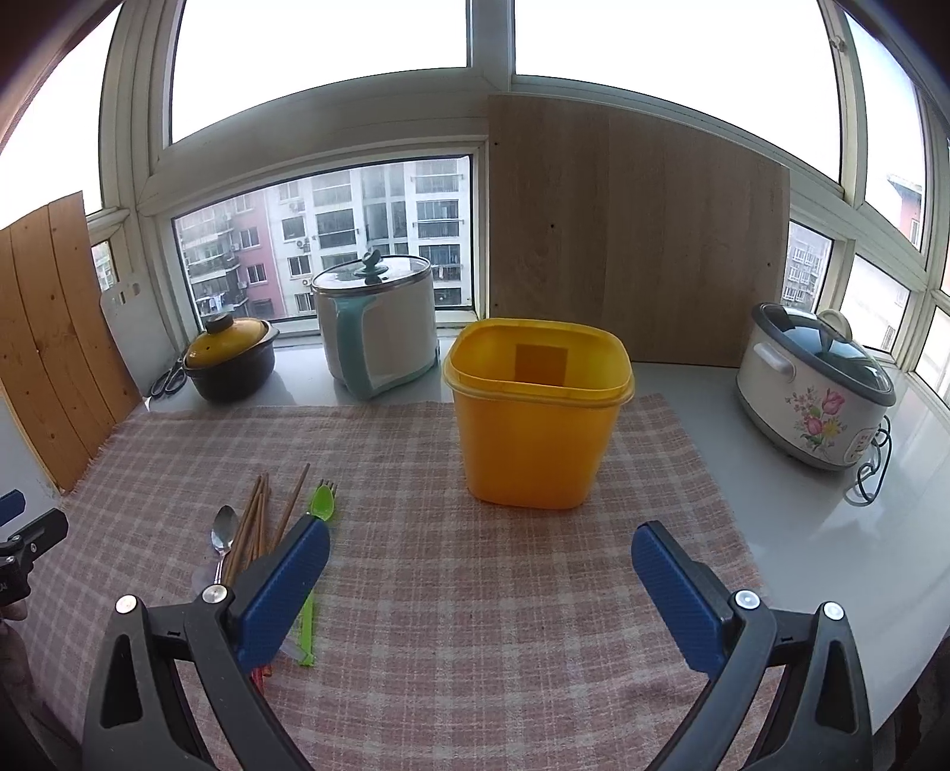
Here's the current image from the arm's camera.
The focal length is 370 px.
- physical length of the yellow plastic holder at 539,392 (cm): 17
- depth of the yellow plastic holder at 539,392 (cm): 24
- the yellow plastic holder at 539,392 - width (cm): 12
- camera depth of the pink checked cloth at 480,636 (cm): 24
